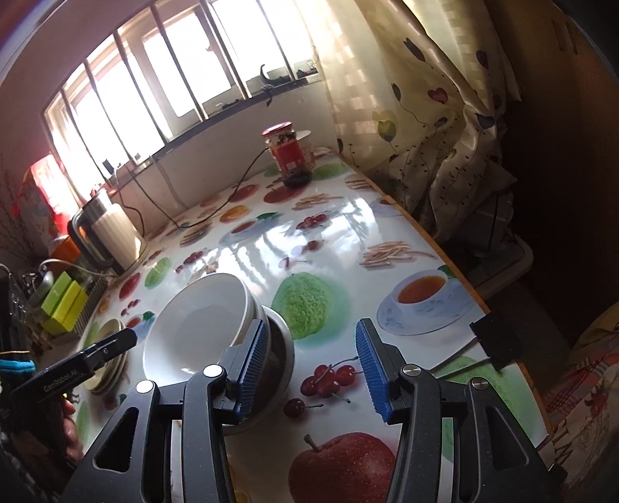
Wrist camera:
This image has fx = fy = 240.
3D dist the spot at pixel (187,200) to the spot at pixel (122,219) (inches): 9.2
sensor-to-spot at pixel (122,219) distance (inches): 19.3
Distance (the spot at pixel (394,80), the spot at pixel (415,256)) (inches): 17.7
the spot at pixel (394,80) depth value (inches): 15.8
the spot at pixel (219,133)–the spot at pixel (269,131) distance (inches): 10.8
